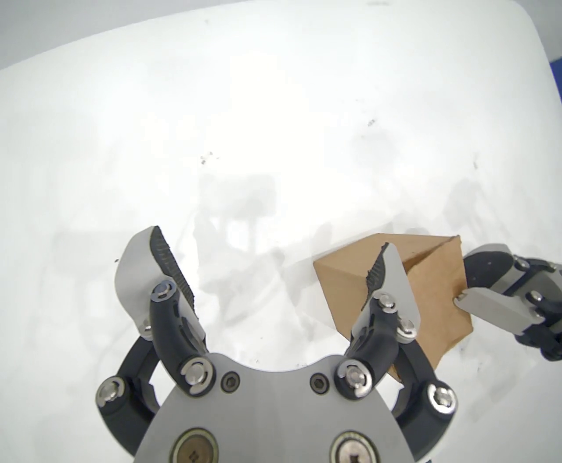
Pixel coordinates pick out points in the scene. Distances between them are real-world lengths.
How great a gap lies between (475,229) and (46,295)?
1.504 feet

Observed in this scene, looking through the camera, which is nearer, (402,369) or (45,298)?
(402,369)

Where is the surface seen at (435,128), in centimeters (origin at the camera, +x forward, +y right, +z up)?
(23.8, 19.3, 12.9)

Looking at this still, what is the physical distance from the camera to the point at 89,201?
16.5 centimetres

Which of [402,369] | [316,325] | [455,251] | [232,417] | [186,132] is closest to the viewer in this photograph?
[232,417]

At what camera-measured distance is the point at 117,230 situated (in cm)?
17.0

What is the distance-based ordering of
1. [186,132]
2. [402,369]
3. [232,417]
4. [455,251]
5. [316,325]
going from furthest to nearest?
[316,325] > [186,132] > [455,251] > [402,369] > [232,417]

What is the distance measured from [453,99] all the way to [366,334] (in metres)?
0.331

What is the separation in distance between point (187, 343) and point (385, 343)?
2.53 inches

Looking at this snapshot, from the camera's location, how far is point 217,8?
182mm

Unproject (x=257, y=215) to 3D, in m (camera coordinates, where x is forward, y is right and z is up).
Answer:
(0.196, -0.015, 0.019)

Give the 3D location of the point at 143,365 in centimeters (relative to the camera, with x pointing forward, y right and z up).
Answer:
(7.3, -4.7, -4.7)

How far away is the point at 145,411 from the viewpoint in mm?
62

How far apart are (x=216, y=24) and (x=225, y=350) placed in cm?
30.4

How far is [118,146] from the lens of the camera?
16.8cm

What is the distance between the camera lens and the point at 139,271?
7.8cm

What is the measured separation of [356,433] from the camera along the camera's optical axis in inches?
1.98

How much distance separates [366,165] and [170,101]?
197 mm

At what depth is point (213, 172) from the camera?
186 mm

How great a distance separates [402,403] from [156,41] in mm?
291

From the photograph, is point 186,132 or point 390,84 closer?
point 186,132

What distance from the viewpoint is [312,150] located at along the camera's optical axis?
206mm

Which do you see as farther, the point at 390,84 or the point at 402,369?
the point at 390,84
